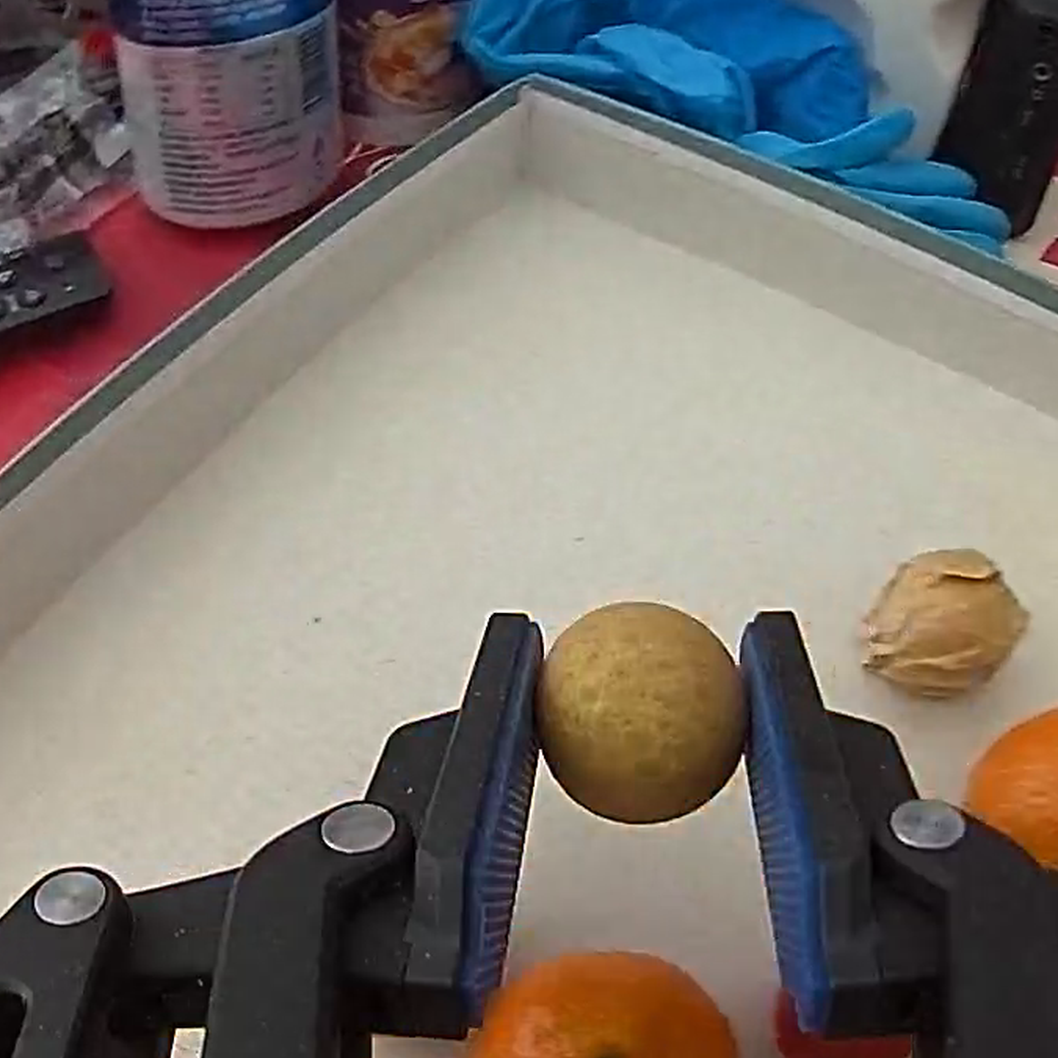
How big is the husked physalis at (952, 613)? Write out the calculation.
True size ≈ 2.8 cm
Opposite edges: (894, 687), (993, 563)
Apparent size = √((993 − 894)² + (687 − 563)²) = 159 px
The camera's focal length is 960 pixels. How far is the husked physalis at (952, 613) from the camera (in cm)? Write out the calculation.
Distance = focal length × true size / apparent size = 960 × 2.8 / 159 = 16.9 cm
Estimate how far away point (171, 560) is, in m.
0.171
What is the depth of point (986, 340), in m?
0.233
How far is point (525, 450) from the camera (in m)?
0.204
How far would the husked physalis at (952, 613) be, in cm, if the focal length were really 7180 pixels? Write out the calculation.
Distance = focal length × true size / apparent size = 7180 × 2.8 / 159 = 126.4 cm
